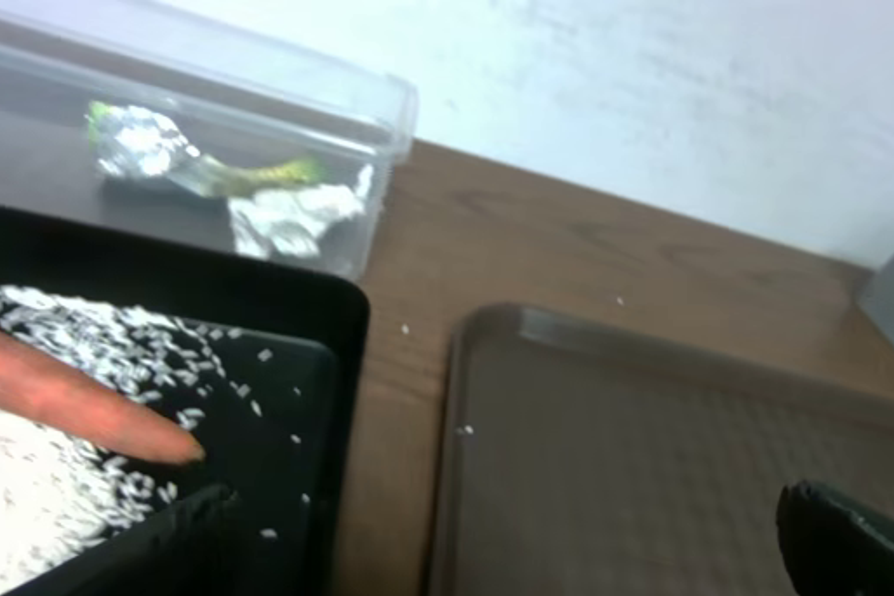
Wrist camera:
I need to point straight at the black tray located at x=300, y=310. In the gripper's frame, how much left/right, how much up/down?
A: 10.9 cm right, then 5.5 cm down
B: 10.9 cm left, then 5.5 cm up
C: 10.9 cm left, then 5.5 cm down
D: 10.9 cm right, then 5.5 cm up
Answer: C
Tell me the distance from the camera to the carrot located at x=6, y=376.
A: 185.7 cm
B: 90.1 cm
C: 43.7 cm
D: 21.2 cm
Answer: D
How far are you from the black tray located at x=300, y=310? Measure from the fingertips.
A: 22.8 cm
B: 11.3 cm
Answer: A
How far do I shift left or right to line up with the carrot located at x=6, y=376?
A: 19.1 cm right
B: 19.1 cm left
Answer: B
